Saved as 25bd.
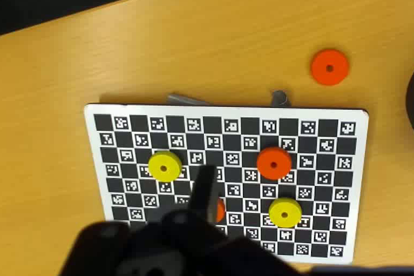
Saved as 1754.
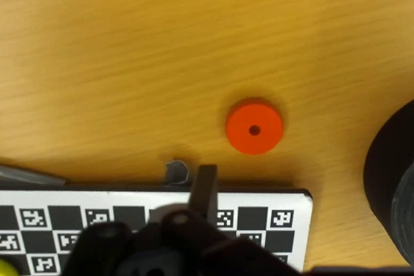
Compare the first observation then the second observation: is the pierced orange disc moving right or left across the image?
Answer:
Left
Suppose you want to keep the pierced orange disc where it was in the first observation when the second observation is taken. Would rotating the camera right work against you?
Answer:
Yes
